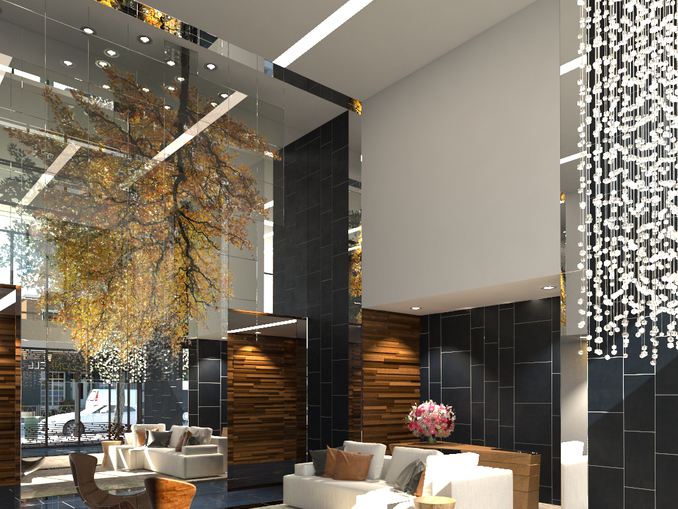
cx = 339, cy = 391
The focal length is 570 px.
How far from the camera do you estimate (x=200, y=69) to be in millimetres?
7838

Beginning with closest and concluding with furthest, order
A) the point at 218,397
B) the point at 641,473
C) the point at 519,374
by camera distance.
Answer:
the point at 641,473
the point at 519,374
the point at 218,397

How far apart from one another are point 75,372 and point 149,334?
119cm

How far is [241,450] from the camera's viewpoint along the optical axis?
40.0 ft

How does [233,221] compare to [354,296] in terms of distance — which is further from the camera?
[354,296]

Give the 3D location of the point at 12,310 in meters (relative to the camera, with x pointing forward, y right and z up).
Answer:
(8.93, -5.10, 1.27)

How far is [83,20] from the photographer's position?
6811mm

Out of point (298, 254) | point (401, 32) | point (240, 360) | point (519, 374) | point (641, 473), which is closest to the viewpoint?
point (641, 473)

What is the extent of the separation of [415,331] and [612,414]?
4113 millimetres

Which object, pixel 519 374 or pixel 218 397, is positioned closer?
pixel 519 374

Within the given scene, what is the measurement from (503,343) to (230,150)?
466cm

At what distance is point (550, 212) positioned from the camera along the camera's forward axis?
632 cm

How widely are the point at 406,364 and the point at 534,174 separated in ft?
12.0

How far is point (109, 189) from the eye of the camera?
669 cm

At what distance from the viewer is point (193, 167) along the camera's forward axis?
24.2ft

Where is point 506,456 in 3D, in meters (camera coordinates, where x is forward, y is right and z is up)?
(7.30, 2.14, -0.83)

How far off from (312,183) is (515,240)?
168 inches

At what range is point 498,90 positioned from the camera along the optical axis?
22.4ft

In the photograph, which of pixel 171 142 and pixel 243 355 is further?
pixel 243 355

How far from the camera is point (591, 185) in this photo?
5968 millimetres

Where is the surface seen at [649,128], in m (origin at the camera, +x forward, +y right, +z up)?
(5.53, 3.01, 2.55)

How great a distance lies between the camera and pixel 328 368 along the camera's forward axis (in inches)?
366

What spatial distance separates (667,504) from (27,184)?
23.9 feet
